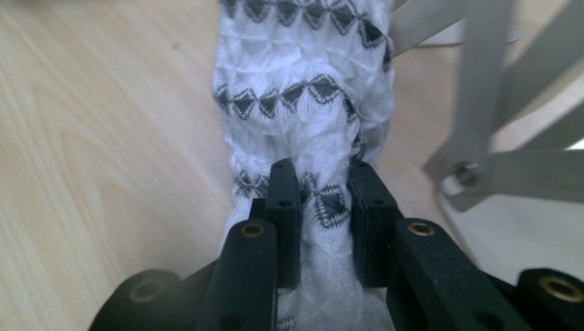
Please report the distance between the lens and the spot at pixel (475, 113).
approximately 9 cm
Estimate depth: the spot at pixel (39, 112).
approximately 16 cm
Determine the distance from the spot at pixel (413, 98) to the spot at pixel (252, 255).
approximately 15 cm
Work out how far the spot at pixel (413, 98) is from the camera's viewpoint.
approximately 17 cm
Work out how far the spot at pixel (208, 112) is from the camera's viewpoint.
approximately 17 cm
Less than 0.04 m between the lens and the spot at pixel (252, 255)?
no
